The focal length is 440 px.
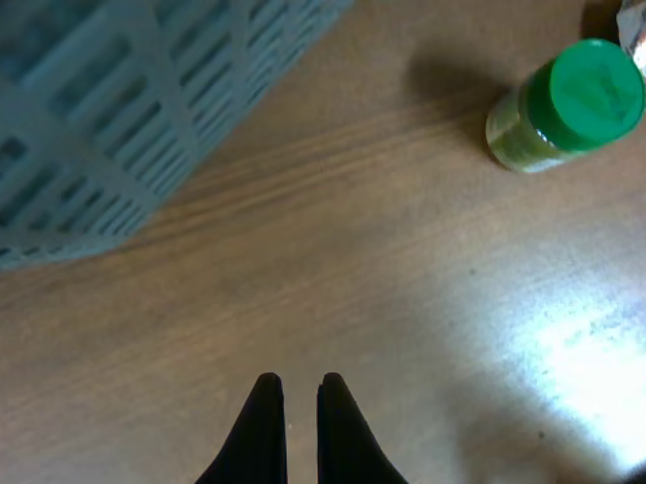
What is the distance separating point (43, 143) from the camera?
0.375 ft

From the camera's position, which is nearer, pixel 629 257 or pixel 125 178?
pixel 125 178

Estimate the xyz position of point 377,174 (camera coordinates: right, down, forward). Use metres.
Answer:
(0.042, -0.052, 0.336)

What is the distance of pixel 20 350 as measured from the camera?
0.964ft

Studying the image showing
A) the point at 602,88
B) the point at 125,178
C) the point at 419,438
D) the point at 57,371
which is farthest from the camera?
the point at 419,438

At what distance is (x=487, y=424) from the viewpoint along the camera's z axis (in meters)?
0.329

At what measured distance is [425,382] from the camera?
0.326m

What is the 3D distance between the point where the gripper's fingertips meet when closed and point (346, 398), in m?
0.020

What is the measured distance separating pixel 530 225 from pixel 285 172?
0.198 meters

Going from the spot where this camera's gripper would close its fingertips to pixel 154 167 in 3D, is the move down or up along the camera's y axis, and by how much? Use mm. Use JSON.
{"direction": "up", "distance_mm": 69}

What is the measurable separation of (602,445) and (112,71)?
408 millimetres

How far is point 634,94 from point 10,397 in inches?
17.81

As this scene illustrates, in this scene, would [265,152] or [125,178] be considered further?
[265,152]

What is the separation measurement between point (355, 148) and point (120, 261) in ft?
0.626

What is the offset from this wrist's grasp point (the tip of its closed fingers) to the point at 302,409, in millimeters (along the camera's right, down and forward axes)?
(-13, 87, 218)

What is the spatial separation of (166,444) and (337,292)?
15.9cm

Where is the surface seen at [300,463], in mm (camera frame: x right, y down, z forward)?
(-16, 158, 310)

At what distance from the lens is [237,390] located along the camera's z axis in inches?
12.16

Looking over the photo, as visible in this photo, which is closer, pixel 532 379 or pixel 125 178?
pixel 125 178

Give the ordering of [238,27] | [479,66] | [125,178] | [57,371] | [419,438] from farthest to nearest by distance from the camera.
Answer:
[479,66], [419,438], [57,371], [125,178], [238,27]

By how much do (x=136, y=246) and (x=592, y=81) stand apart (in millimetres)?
320

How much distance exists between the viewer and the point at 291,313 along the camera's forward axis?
318 millimetres

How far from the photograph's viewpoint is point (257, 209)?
12.68 inches

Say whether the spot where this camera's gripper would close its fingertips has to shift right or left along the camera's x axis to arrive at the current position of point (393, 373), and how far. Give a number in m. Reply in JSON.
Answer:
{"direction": "right", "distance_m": 0.054}

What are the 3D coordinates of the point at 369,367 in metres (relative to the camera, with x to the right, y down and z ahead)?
(0.034, 0.093, 0.322)

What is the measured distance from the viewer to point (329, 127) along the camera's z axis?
33.4 cm

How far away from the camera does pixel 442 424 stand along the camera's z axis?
324mm
